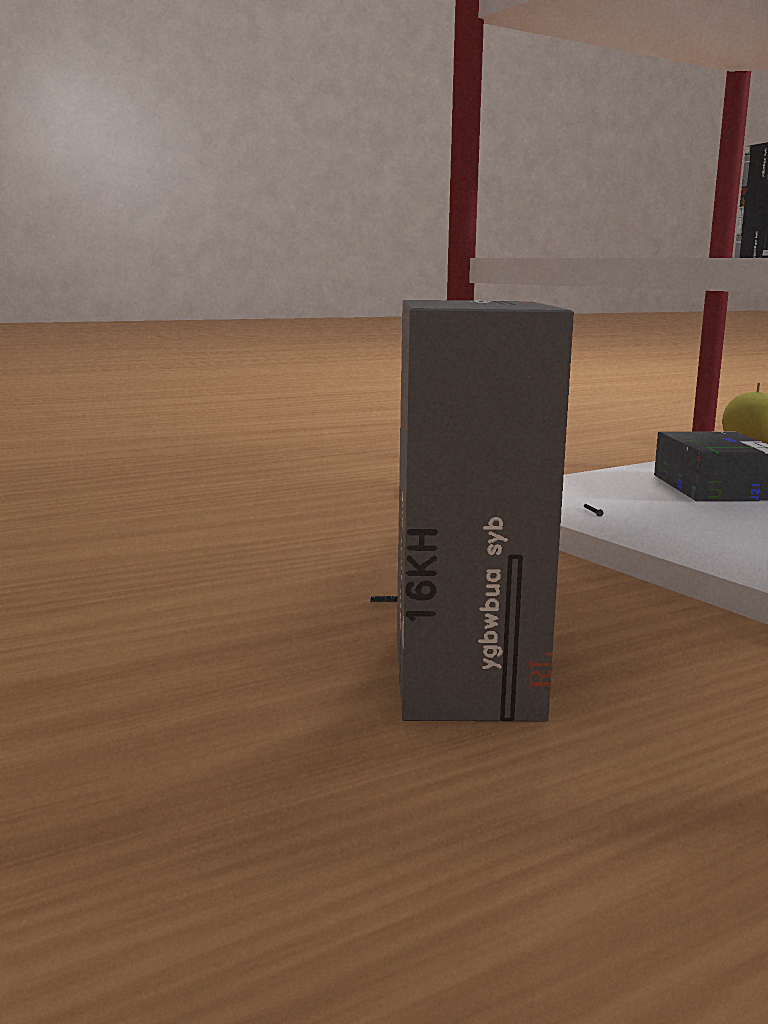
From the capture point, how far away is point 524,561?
0.372 meters

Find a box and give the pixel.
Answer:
(713, 465)

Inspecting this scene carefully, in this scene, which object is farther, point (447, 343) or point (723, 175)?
point (723, 175)

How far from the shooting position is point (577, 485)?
0.743 meters

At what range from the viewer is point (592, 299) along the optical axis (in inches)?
159.17

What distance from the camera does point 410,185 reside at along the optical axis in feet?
11.434

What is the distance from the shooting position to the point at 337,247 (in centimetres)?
339.5

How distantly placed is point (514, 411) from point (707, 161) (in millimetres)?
4361

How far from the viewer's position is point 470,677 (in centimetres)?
38.5

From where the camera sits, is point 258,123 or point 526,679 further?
point 258,123

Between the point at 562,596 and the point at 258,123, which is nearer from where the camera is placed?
the point at 562,596

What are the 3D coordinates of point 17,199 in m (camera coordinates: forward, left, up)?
(2.837, 1.109, 0.945)

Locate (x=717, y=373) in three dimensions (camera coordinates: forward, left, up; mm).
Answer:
(848, -302, 125)

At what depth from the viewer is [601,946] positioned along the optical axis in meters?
0.262

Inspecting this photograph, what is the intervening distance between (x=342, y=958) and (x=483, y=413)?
19.5 cm

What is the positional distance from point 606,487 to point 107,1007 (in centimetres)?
57.5

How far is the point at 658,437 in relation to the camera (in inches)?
30.34

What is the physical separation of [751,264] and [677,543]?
18.1cm
